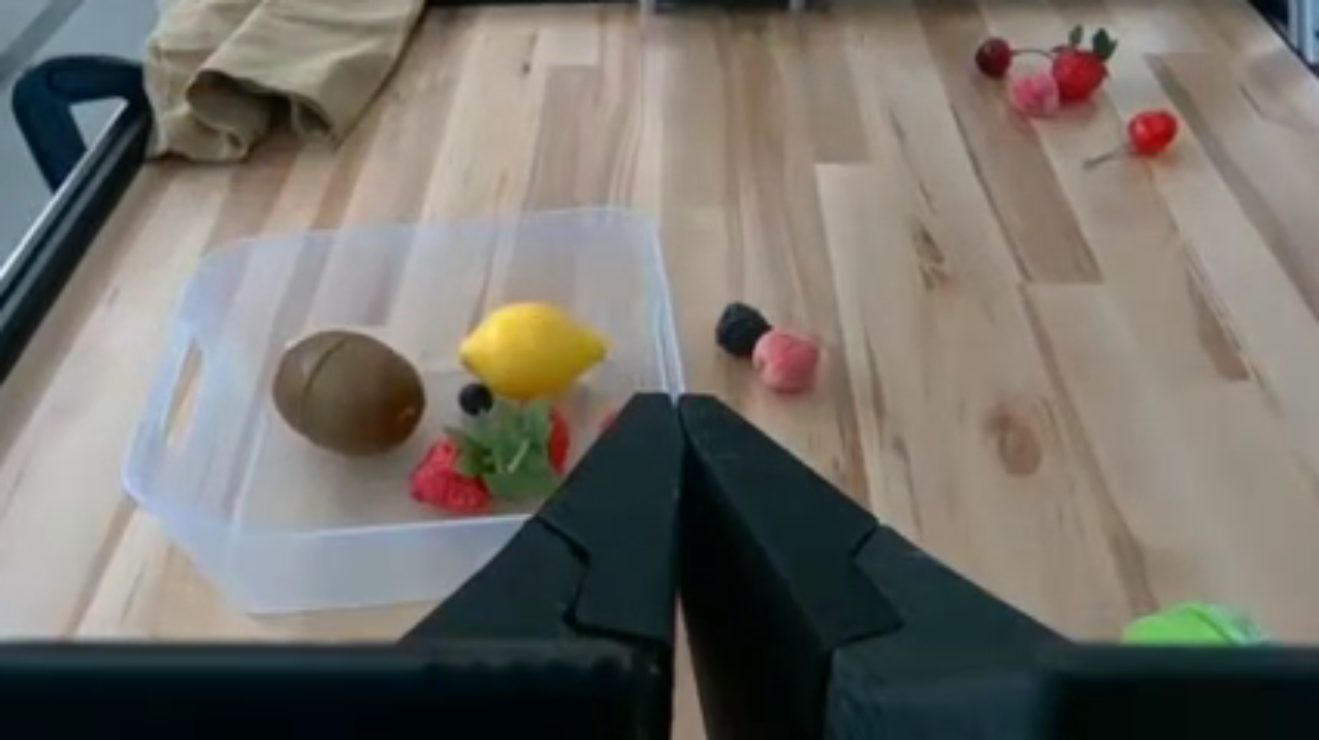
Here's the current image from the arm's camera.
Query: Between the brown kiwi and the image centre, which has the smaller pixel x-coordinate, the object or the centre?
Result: the object
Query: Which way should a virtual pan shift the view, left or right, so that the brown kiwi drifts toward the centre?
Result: left
